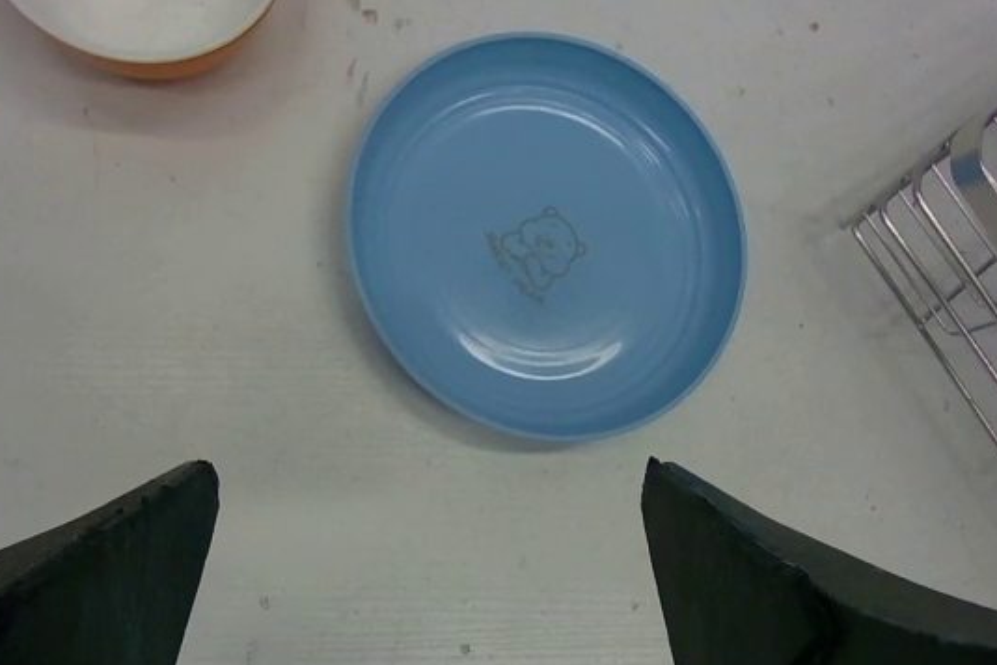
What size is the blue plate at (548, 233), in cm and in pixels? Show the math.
Actual span ≈ 19.4 cm
Edges: (546, 36), (546, 438)
Span in pixels = 438 − 36 = 402 px
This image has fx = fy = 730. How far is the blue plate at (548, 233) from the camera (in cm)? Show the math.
Depth = focal length × actual span / span in pixels = 730 × 19.4 / 402 = 35.2 cm
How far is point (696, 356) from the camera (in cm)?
35.1
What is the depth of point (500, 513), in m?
0.341
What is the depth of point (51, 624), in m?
0.089
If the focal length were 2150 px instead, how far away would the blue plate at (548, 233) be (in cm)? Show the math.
Depth = focal length × actual span / span in pixels = 2150 × 19.4 / 402 = 103.8 cm
